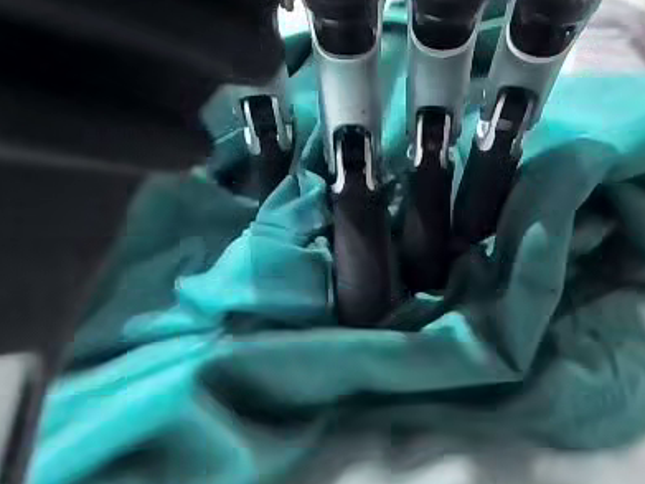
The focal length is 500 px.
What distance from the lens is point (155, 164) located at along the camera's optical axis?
6.4 centimetres

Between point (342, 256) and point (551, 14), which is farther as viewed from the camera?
point (342, 256)

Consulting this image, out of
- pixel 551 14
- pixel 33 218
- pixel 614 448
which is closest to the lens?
pixel 33 218

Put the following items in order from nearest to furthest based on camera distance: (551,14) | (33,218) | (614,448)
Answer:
(33,218) → (551,14) → (614,448)

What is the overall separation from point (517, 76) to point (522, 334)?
5.9 centimetres

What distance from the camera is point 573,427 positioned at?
123 mm

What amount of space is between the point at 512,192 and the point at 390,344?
0.156 ft

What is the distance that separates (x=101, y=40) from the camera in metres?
0.053

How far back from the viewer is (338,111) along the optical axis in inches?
4.56

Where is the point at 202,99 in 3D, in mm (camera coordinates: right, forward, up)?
(-15, 65, 18)

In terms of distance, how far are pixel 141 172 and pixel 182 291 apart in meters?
0.078

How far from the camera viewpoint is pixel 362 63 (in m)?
0.111

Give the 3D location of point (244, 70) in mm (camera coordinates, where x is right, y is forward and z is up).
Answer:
(-10, 65, 22)

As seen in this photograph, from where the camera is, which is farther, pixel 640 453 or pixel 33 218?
pixel 640 453

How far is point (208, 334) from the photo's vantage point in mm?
128

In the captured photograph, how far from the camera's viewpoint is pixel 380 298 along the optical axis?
124 millimetres

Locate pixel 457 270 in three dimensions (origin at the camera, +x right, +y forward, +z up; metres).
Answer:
(0.036, 0.128, -0.007)

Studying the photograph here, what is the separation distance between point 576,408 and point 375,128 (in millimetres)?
88

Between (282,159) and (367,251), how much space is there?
53mm

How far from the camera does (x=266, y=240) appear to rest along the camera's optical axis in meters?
0.128

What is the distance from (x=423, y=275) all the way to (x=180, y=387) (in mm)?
64

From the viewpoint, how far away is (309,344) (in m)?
0.115
